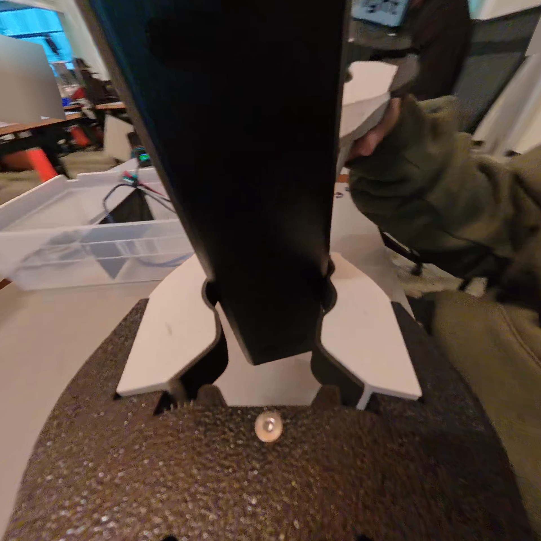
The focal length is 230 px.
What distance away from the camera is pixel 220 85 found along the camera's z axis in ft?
0.165

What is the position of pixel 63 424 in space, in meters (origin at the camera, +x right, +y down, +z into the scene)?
(-0.048, 0.036, 0.053)

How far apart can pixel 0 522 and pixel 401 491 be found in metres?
0.276

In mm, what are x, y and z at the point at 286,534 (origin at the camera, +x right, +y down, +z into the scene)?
(3, 42, 36)

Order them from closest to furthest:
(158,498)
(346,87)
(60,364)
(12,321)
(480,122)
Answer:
(158,498) < (346,87) < (60,364) < (12,321) < (480,122)

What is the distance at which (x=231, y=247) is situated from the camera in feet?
0.260

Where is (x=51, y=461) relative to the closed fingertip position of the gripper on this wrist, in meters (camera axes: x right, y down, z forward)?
(-0.045, 0.050, -0.096)

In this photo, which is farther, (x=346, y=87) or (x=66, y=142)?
(x=66, y=142)

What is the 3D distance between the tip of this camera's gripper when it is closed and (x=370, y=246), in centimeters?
28.2

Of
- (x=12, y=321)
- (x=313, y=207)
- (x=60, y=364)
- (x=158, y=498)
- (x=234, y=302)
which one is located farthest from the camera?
(x=12, y=321)

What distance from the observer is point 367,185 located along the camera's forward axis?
24.7 centimetres

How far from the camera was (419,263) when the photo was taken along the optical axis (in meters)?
1.301

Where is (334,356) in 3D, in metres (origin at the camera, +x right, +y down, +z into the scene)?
(0.019, 0.026, 0.068)

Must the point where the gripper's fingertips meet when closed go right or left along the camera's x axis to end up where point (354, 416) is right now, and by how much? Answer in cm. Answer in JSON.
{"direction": "right", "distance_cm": 1.9}

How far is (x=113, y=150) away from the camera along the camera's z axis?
2807 millimetres

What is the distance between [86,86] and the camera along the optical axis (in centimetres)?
271.2

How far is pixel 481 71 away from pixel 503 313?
121.0 cm

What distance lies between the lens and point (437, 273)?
132.9 centimetres

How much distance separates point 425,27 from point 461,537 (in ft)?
3.749

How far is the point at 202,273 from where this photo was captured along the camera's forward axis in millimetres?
103

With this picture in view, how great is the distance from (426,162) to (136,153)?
786 millimetres

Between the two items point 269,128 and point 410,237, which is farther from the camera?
point 410,237

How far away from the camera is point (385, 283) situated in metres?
0.308

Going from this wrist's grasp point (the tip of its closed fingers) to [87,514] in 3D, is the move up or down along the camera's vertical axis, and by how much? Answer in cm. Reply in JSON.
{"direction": "down", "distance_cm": 5.1}

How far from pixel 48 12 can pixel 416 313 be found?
8313mm

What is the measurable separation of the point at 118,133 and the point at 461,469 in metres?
3.734

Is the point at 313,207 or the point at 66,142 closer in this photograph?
the point at 313,207
